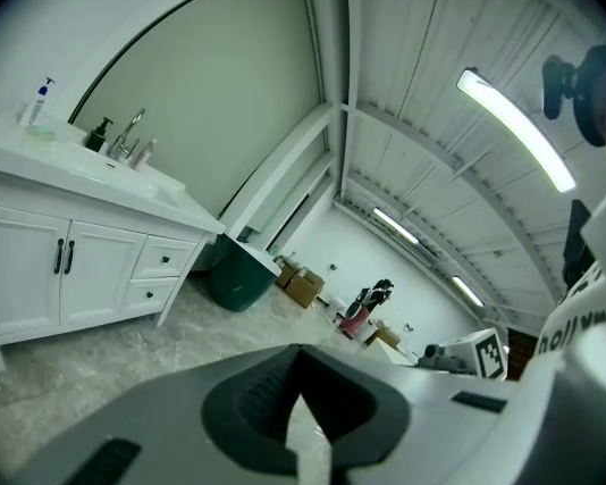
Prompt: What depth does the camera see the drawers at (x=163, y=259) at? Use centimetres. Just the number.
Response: 66.1

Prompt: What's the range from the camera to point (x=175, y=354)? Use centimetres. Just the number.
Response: 74.4

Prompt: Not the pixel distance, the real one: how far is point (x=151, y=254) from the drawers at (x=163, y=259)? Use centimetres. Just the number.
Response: 7.8

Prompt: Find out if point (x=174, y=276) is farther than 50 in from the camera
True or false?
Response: false

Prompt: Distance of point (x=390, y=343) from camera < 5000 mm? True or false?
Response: true

